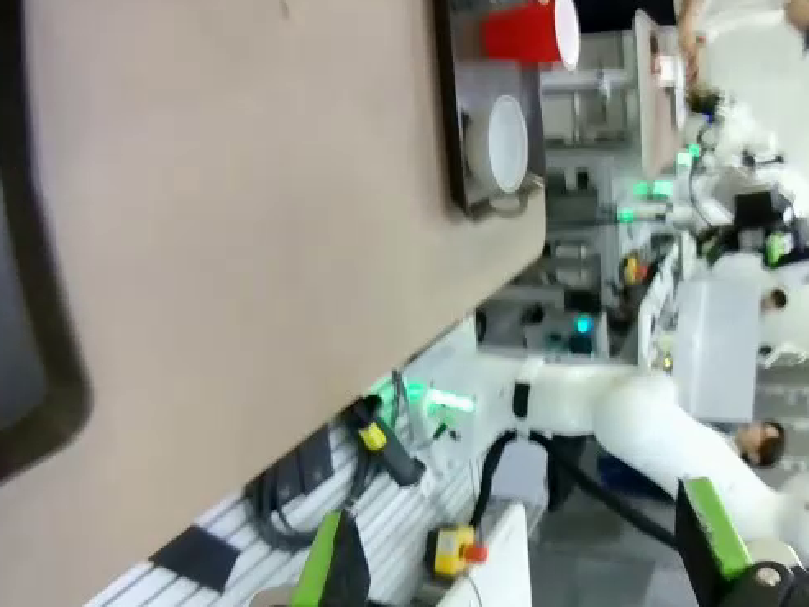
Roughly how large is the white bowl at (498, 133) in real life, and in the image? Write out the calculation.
Real size ≈ 10.6 cm
Edge pixels: (496, 100), (496, 189)
Apparent size = 189 - 100 = 89 px
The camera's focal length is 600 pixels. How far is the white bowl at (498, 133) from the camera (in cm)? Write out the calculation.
Depth = focal length · real size / apparent size = 600 · 10.6 / 89 = 71.5 cm
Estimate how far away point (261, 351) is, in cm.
44.0
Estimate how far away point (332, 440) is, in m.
0.742
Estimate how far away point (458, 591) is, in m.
0.966
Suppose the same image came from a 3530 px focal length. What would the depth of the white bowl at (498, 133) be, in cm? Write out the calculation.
Depth = focal length · real size / apparent size = 3530 · 10.6 / 89 = 420.4 cm
